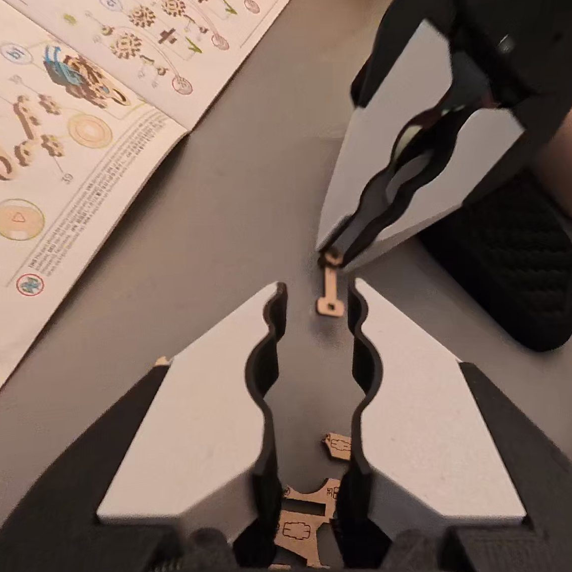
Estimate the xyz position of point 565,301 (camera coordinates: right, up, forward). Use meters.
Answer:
(0.212, -0.013, 0.286)

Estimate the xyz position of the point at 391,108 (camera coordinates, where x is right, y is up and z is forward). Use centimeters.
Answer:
(4.6, 7.4, 17.5)

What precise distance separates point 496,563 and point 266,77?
26.2 cm

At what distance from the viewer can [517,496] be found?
6.0 centimetres

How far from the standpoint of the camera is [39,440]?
139mm

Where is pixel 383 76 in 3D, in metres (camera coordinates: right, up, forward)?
(0.041, 0.085, 0.171)

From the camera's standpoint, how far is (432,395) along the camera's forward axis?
8.1 centimetres

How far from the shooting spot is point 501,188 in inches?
11.73

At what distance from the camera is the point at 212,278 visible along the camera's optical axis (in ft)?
0.621

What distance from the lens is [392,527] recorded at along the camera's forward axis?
0.217 ft

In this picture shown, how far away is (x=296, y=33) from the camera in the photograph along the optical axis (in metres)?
0.282

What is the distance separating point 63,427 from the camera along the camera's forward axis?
0.470ft

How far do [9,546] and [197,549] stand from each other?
0.094ft

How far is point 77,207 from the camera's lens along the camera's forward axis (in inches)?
6.37
